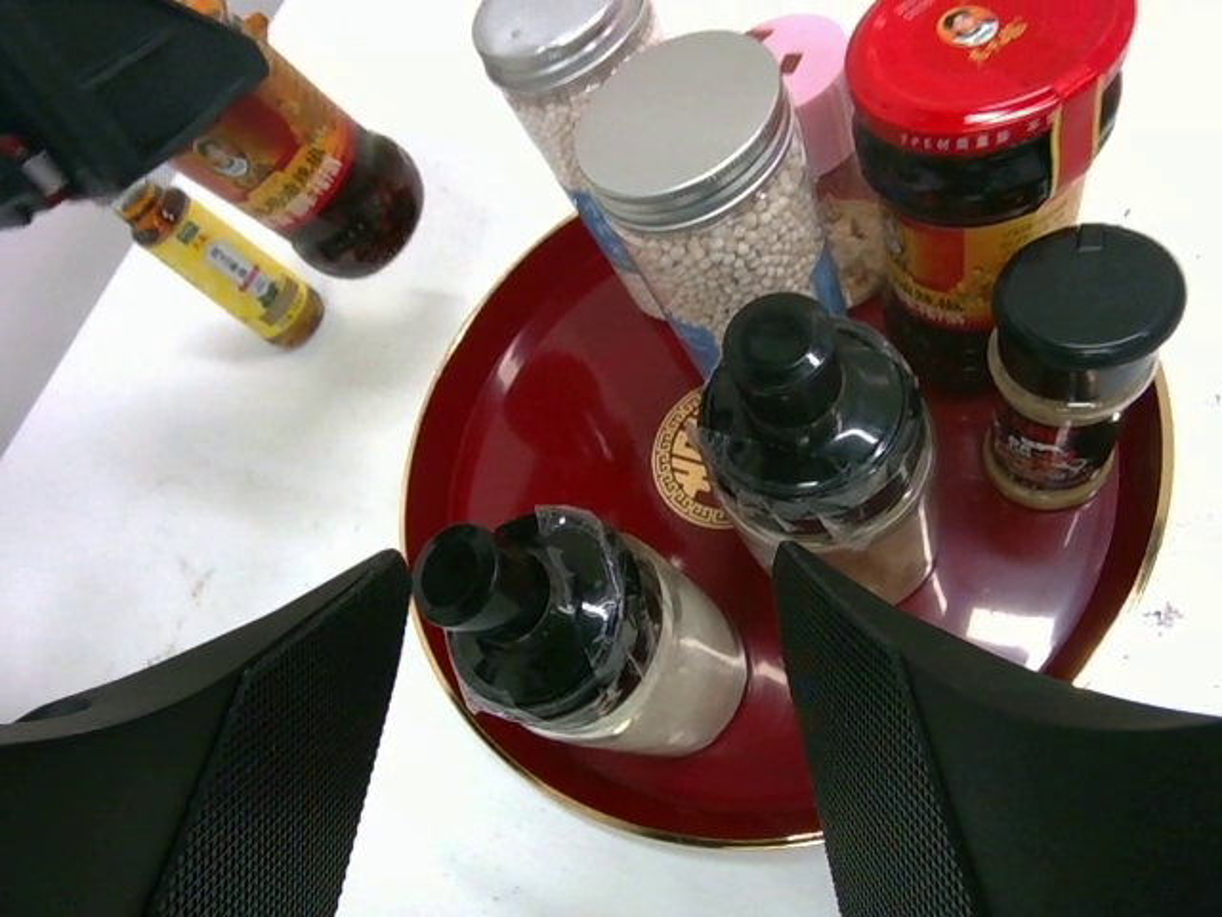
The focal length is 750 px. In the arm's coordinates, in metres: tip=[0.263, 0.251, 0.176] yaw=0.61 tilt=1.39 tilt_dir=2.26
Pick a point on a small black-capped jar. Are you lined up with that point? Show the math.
Small black-capped jar: at (1089, 304)
Spot straight below the gripper: (776, 702)
Gap right in the picture: about 0.110 m
Gap up in the picture: about 0.062 m
Picture right, in the arm's axes = (cos(yaw), sin(yaw)) = (cos(0.61), sin(0.61)) = (0.820, 0.573)
Picture up, in the arm's axes = (-sin(yaw), cos(yaw)) = (-0.573, 0.820)
Move = gap right * picture right + gap up * picture up = 0.110 * (0.820, 0.573) + 0.062 * (-0.573, 0.820) = (0.055, 0.114) m
Target = tip + move = (0.263, 0.251) + (0.055, 0.114) = (0.318, 0.365) m
Distance to move = sqrt(0.055^2 + 0.114^2) = 0.127 m
Lined up (within 0.02 m)? 0.127 >= 0.02, so no
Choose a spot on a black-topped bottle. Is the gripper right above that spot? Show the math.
Black-topped bottle: at (583, 640)
Spot straight below the gripper: (776, 702)
Gap right in the picture: about -0.022 m
Gap up in the picture: about -0.003 m
Picture right, in the arm's axes = (cos(yaw), sin(yaw)) = (cos(0.61), sin(0.61)) = (0.820, 0.573)
Picture up, in the arm's axes = (-sin(yaw), cos(yaw)) = (-0.573, 0.820)
Move = gap right * picture right + gap up * picture up = -0.022 * (0.820, 0.573) + (-0.003) * (-0.573, 0.820) = (-0.016, -0.015) m
Target = tip + move = (0.263, 0.251) + (-0.016, -0.015) = (0.247, 0.236) m
Distance to move = sqrt((-0.016)^2 + (-0.015)^2) = 0.022 m
Lined up (within 0.02 m)? 0.022 >= 0.02, so no
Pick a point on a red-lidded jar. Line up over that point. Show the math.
Red-lidded jar: at (986, 104)
Spot straight below the gripper: (776, 702)
Gap right in the picture: about 0.097 m
Gap up in the picture: about 0.103 m
Picture right, in the arm's axes = (cos(yaw), sin(yaw)) = (cos(0.61), sin(0.61)) = (0.820, 0.573)
Picture up, in the arm's axes = (-sin(yaw), cos(yaw)) = (-0.573, 0.820)
Move = gap right * picture right + gap up * picture up = 0.097 * (0.820, 0.573) + 0.103 * (-0.573, 0.820) = (0.021, 0.140) m
Target = tip + move = (0.263, 0.251) + (0.021, 0.140) = (0.284, 0.391) m
Distance to move = sqrt(0.021^2 + 0.140^2) = 0.142 m
Lined up to begin with (within 0.02 m)? 0.142 >= 0.02, so no
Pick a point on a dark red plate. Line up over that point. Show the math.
Dark red plate: at (562, 400)
Spot straight below the gripper: (776, 702)
Gap right in the picture: about -0.085 m
Gap up in the picture: about 0.150 m
Picture right, in the arm's axes = (cos(yaw), sin(yaw)) = (cos(0.61), sin(0.61)) = (0.820, 0.573)
Picture up, in the arm's axes = (-sin(yaw), cos(yaw)) = (-0.573, 0.820)
Move = gap right * picture right + gap up * picture up = -0.085 * (0.820, 0.573) + 0.150 * (-0.573, 0.820) = (-0.156, 0.074) m
Target = tip + move = (0.263, 0.251) + (-0.156, 0.074) = (0.107, 0.325) m
Distance to move = sqrt((-0.156)^2 + 0.074^2) = 0.173 m
Lined up to begin with (within 0.02 m)? 0.173 >= 0.02, so no
